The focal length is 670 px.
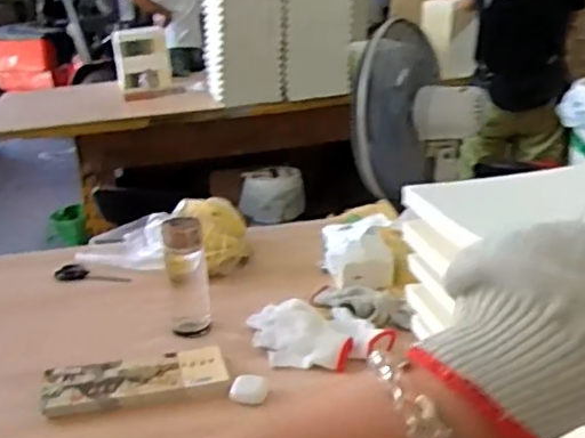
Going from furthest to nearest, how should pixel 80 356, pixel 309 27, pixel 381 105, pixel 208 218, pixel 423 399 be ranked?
1. pixel 309 27
2. pixel 381 105
3. pixel 208 218
4. pixel 80 356
5. pixel 423 399

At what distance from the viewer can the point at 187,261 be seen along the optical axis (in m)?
1.011

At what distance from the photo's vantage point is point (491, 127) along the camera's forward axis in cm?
262.3

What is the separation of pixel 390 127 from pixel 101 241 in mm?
708

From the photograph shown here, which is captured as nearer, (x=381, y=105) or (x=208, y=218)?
(x=208, y=218)

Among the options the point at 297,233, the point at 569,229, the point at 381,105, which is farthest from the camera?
the point at 381,105

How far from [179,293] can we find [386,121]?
0.767 meters

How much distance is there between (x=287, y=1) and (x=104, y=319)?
1794 millimetres

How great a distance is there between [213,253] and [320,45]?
165.6cm

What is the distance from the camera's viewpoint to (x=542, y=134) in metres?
2.639

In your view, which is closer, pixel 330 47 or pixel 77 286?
pixel 77 286

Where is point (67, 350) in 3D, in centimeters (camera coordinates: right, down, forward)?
(-37.0, 21.7, 104.9)

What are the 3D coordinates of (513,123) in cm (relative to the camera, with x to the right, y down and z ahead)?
(77.9, -33.5, 260.9)

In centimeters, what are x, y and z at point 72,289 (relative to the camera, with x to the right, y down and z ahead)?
(-42.5, 13.5, 123.8)

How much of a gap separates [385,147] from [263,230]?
0.378m

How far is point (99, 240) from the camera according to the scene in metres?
1.378

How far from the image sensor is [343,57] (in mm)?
2763

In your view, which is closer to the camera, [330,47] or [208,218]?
[208,218]

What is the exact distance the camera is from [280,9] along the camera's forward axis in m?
2.590

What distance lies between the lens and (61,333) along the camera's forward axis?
1.088 meters

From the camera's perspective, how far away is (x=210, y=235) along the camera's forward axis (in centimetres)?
124.1

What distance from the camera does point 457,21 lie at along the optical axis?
2.697 metres
